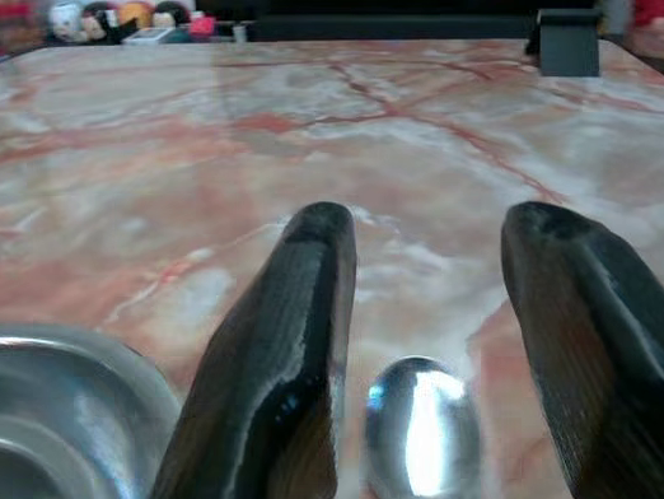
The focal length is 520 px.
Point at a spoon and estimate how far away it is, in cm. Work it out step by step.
Pixel: (421, 441)
Endpoints: (366, 448), (480, 448)
Span in pixels = 480 - 366 = 114 px
Real span ~ 3.8 cm
Depth = focal length * real span / span in pixels = 520 * 3.8 / 114 = 17.3 cm
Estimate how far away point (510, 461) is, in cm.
17.9
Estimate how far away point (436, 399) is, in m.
0.177
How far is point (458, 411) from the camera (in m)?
0.176
